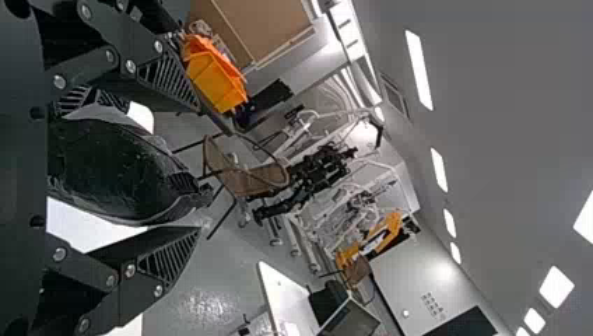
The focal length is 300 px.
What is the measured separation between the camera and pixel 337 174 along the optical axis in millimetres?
3436

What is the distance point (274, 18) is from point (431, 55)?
6.286ft

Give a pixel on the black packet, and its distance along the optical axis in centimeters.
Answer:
(115, 171), 14.2 centimeters

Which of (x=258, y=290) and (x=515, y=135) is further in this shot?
(x=515, y=135)

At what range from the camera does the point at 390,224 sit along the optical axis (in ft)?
19.915

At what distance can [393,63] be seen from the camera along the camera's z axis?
15.940ft

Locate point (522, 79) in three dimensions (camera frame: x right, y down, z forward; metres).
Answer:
(1.842, -0.729, 2.508)

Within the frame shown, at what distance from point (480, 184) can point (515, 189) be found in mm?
769

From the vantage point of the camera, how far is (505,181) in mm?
3682

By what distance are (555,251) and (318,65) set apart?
4.550 meters

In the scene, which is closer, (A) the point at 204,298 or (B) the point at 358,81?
(A) the point at 204,298

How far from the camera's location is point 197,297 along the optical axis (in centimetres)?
184.7

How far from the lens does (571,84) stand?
2.103 m

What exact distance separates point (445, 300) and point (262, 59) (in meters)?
7.289

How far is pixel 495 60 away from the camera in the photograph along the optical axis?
2681mm

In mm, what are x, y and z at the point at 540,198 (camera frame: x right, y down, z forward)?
(2559, 338, 3220)

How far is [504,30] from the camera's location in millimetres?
2397

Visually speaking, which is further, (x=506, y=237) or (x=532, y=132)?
(x=506, y=237)
